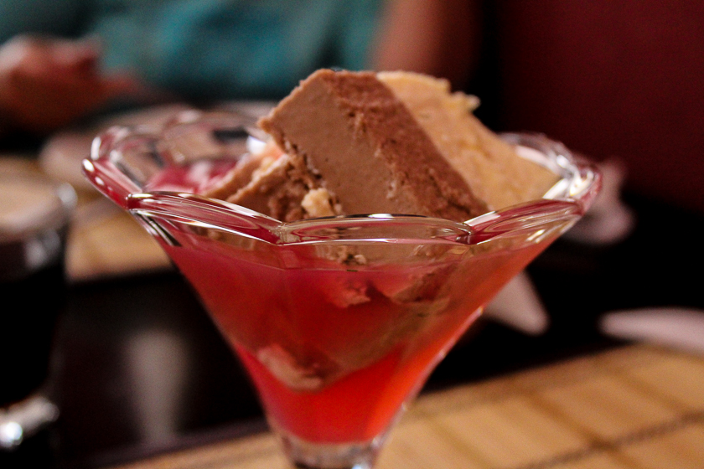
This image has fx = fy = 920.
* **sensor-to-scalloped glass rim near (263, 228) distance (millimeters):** 183
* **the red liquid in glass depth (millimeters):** 202
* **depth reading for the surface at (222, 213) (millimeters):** 184
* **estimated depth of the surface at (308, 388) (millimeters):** 220
